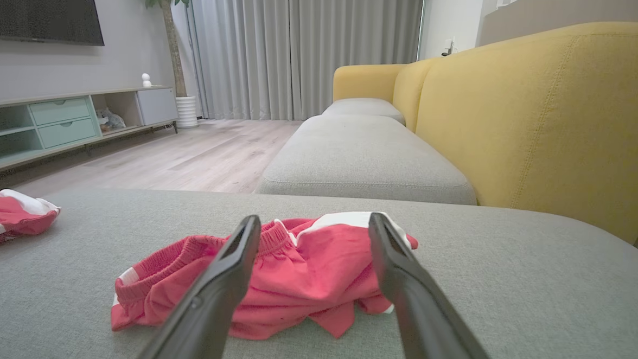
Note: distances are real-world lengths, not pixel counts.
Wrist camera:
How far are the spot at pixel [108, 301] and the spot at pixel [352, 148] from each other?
69.6 cm
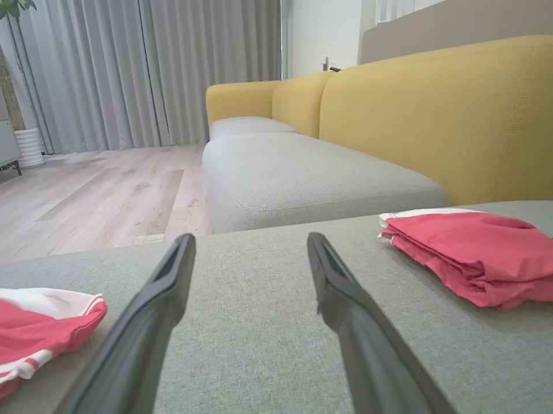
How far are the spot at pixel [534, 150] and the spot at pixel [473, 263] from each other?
60.8 cm
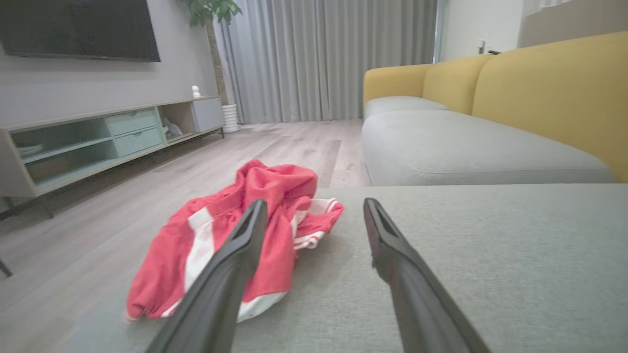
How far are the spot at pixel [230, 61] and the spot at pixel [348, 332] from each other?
413.4 cm
